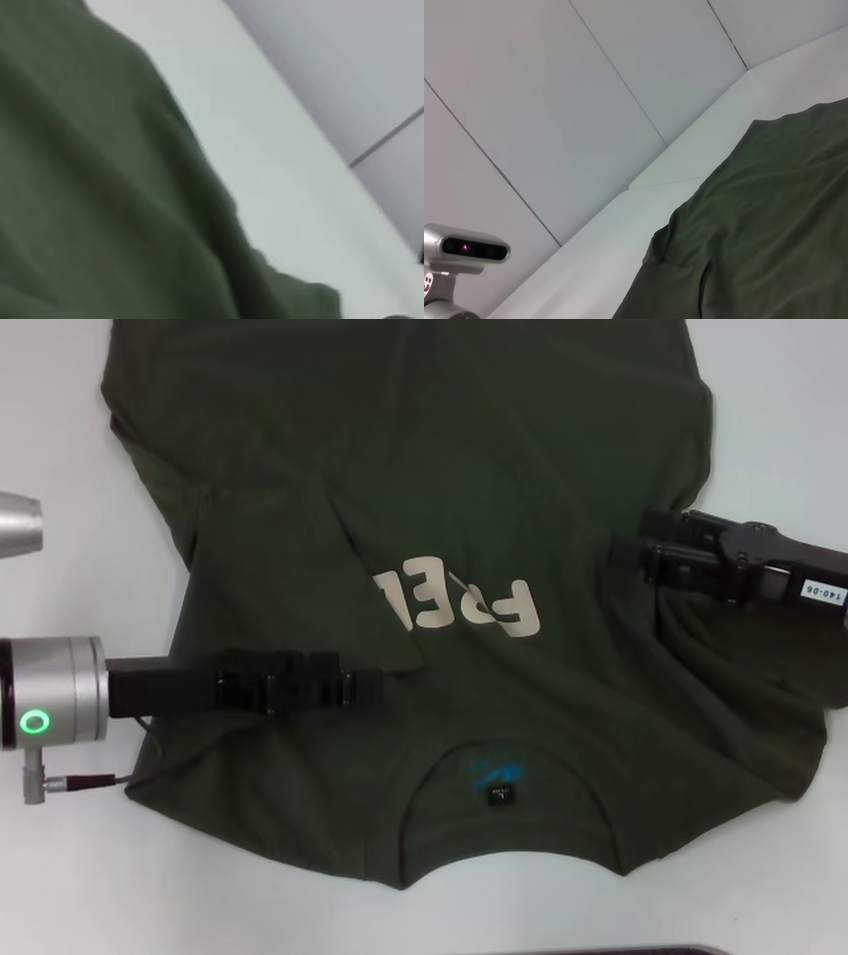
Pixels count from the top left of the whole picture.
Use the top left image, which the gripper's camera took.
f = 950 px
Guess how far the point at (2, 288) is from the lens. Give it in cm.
From where the picture was taken, the point at (2, 288) is about 25.3 centimeters away.
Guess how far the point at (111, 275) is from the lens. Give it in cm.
From where the picture was taken, the point at (111, 275) is about 34.5 centimeters away.
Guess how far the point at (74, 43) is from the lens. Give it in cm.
From where the picture was taken, the point at (74, 43) is about 47.1 centimeters away.
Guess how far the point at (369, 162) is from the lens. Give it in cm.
From where the picture was taken, the point at (369, 162) is about 88.0 centimeters away.
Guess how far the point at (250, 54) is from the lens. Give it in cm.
From where the picture was taken, the point at (250, 54) is about 83.4 centimeters away.
